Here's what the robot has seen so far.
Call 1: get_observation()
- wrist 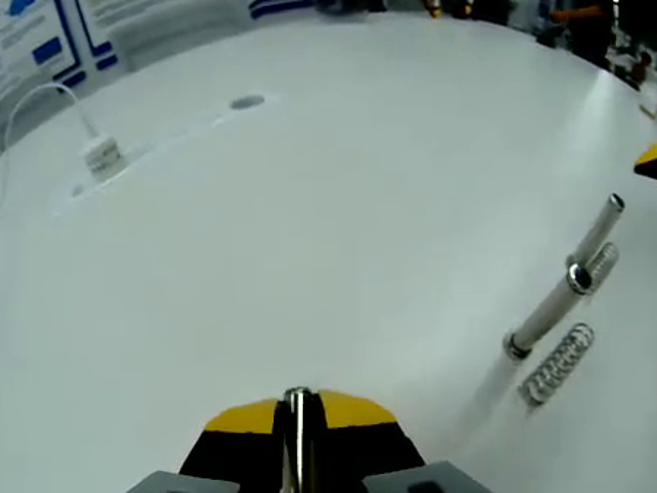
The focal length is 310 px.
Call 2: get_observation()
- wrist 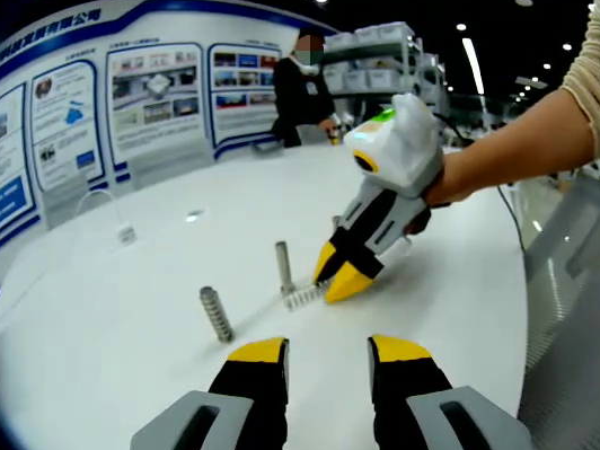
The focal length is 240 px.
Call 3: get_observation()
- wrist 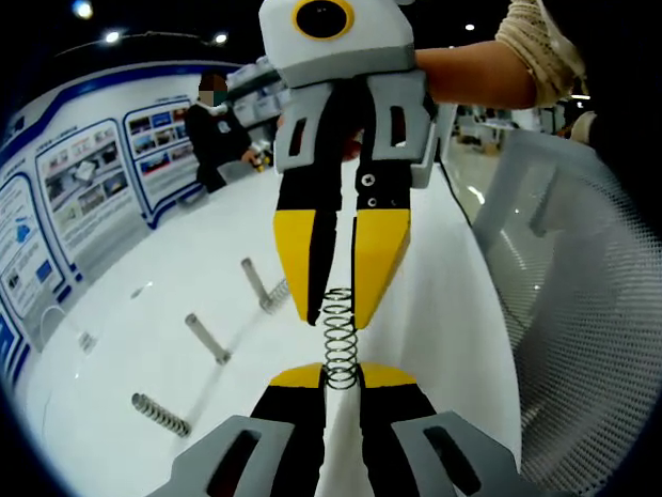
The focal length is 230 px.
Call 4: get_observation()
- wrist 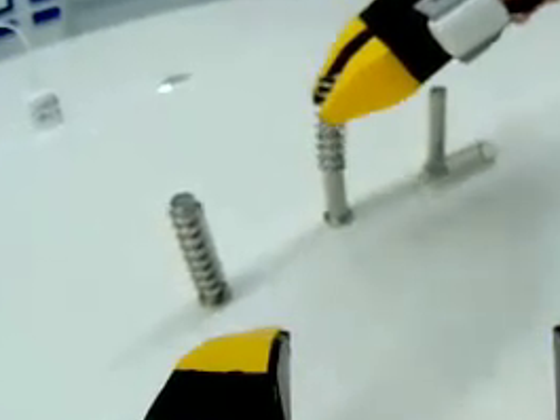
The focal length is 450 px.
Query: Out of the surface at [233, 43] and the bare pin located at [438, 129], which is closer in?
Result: the bare pin located at [438, 129]
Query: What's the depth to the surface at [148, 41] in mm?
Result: approx. 749 mm
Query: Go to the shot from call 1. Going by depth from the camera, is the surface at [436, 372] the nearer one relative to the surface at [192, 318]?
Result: yes
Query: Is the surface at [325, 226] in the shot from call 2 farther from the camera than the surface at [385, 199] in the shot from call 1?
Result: yes
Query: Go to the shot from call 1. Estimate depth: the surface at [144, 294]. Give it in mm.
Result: approx. 156 mm
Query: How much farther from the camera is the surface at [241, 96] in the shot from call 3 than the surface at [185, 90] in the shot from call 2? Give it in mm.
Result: 755 mm
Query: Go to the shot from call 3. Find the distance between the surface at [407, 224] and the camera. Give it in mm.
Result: approx. 77 mm
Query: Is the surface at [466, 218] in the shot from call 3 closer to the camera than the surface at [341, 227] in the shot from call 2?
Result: no
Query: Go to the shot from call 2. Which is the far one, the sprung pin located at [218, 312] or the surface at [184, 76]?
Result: the surface at [184, 76]
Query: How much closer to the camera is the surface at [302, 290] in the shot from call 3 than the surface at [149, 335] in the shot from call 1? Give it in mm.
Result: 50 mm
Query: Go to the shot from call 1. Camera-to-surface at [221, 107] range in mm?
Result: approx. 325 mm
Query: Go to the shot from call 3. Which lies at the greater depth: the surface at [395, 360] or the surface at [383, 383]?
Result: the surface at [395, 360]
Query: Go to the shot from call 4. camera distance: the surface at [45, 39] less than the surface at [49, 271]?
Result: no
